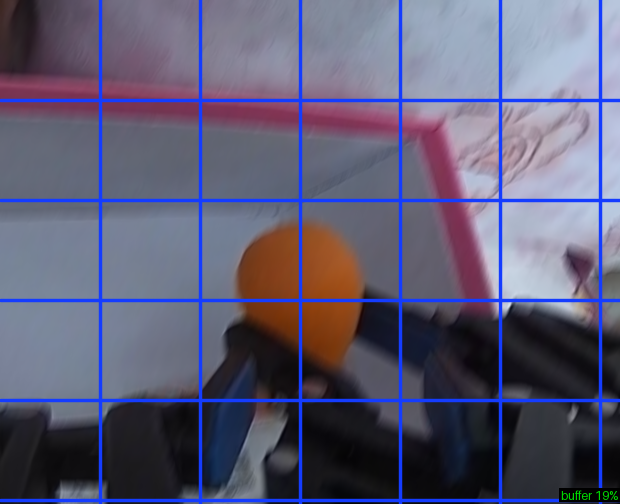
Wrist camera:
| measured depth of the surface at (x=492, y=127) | 26.2 cm |
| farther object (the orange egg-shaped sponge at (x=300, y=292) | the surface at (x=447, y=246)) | The surface at (x=447, y=246) |
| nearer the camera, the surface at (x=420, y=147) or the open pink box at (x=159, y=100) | The open pink box at (x=159, y=100) |
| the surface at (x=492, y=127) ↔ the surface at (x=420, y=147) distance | 4.0 cm |
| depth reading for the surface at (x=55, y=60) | 20.0 cm |
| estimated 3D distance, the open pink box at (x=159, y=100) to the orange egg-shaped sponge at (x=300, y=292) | 6.9 cm |
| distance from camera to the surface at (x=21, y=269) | 23.2 cm |
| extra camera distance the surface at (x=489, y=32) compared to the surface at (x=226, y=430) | 9.3 cm |
